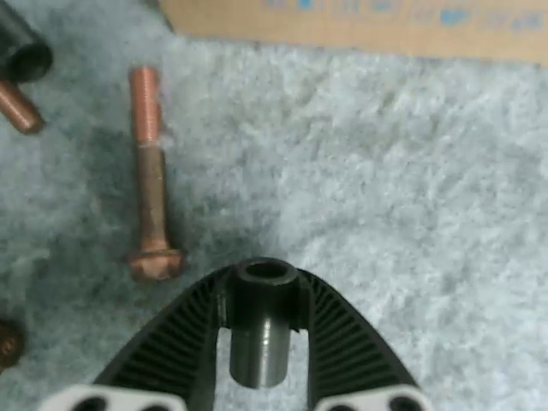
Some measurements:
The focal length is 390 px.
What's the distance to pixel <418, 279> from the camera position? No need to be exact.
About 14 cm
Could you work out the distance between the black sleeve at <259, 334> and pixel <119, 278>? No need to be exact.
About 6 cm
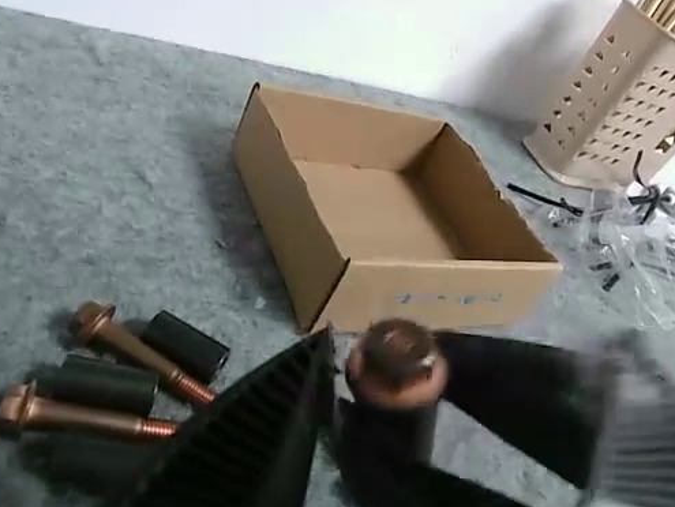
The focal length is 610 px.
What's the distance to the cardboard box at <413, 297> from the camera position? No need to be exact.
About 31 cm
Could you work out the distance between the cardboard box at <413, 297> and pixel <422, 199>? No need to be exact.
About 15 cm
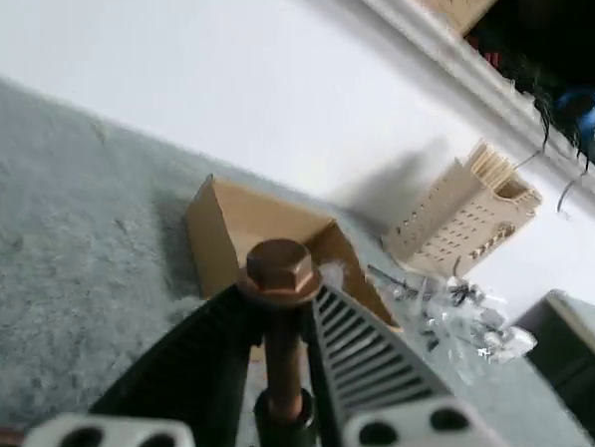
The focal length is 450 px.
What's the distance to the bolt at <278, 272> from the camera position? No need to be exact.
About 12 cm
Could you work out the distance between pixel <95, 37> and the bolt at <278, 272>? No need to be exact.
About 37 cm
